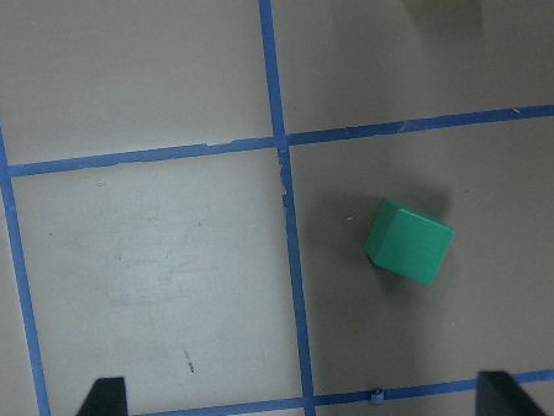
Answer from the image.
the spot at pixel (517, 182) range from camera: 50.2 cm
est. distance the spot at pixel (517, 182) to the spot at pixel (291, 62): 22.0 cm
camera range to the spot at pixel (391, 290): 51.6 cm
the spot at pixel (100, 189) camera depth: 48.9 cm
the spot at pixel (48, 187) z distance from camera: 48.7 cm
